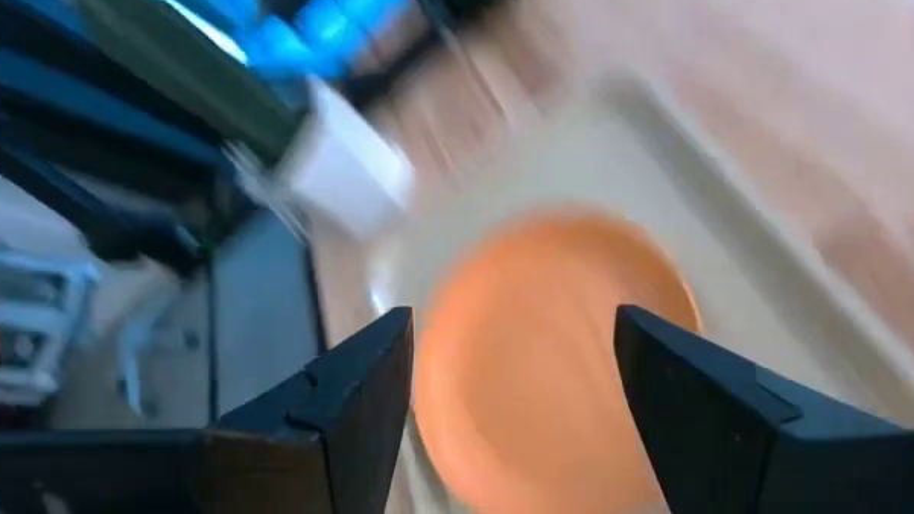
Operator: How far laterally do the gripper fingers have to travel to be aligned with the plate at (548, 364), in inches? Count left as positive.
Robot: -2.0
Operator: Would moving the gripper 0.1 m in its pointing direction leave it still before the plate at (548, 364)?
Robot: Yes
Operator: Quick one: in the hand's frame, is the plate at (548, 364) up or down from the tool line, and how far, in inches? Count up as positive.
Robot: -7.3
